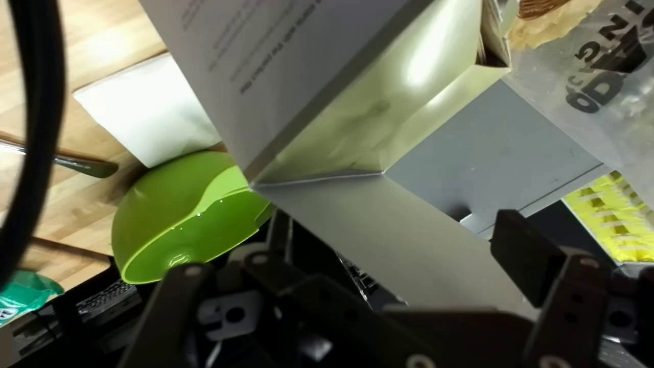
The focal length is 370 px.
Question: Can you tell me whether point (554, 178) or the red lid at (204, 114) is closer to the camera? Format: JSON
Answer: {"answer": null}

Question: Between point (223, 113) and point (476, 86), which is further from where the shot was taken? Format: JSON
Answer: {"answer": "point (476, 86)"}

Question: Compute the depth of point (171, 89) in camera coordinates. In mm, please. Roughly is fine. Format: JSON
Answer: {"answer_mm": 312}

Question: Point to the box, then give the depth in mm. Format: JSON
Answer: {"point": [286, 66], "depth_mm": 141}

